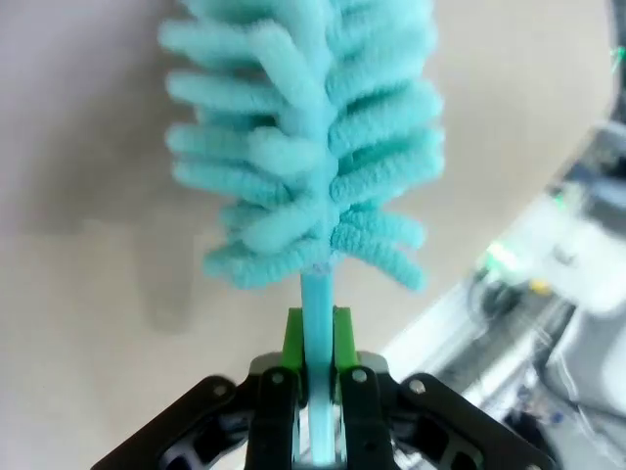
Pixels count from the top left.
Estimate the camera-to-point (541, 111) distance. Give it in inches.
About 10.4 inches
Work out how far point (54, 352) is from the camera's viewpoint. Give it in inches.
About 6.4 inches
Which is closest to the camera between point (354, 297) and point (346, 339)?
Point (346, 339)
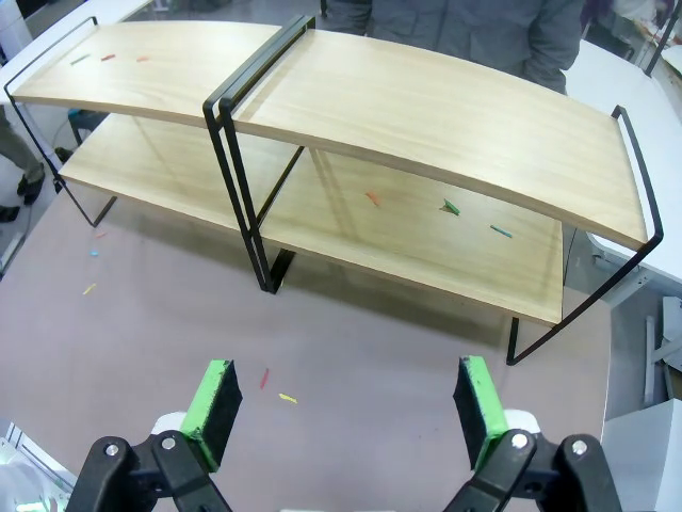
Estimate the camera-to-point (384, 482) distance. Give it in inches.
About 18.6 inches
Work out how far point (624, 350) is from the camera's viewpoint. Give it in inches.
About 60.4 inches
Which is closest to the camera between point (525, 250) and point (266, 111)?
Point (266, 111)
